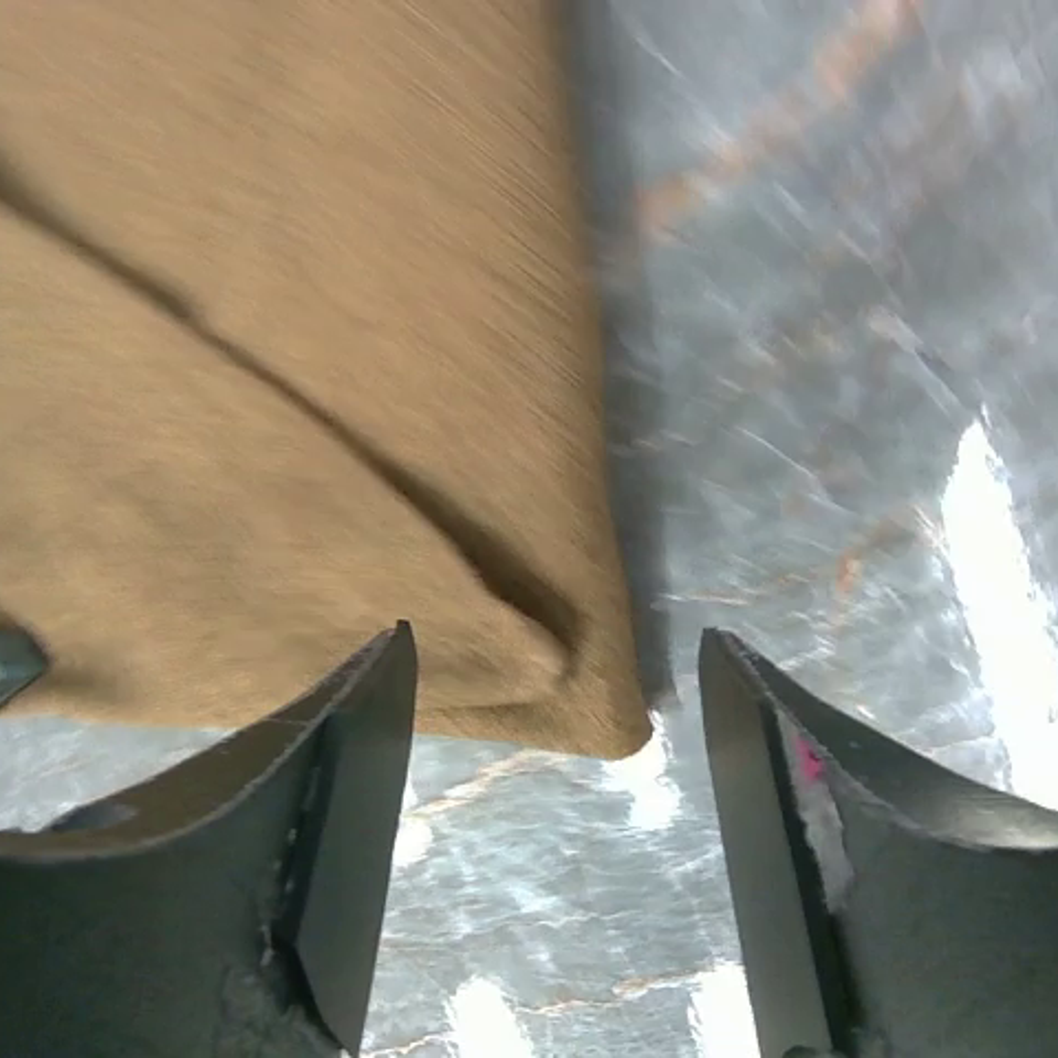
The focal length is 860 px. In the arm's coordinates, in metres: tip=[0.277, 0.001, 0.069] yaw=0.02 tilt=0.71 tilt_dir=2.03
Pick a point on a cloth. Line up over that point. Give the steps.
Cloth: at (230, 281)
Where the gripper would land: (643, 566)
Offset right in the image ≈ -0.106 m
Offset up in the image ≈ 0.067 m
Image right, in the arm's axes = (cos(yaw), sin(yaw)) = (cos(0.02), sin(0.02)) = (1.000, 0.020)
Image up, in the arm's axes = (-sin(yaw), cos(yaw)) = (-0.020, 1.000)
Move = offset right · image right + offset up · image up = -0.106 · (1.000, 0.020) + 0.067 · (-0.020, 1.000) = (-0.107, 0.065) m
Target = tip + move = (0.277, 0.001) + (-0.107, 0.065) = (0.170, 0.066) m
Length of the move = √((-0.107)² + 0.065²) = 0.125 m
Lined up to begin with (within 0.02 m)? 0.125 ≥ 0.02, so no
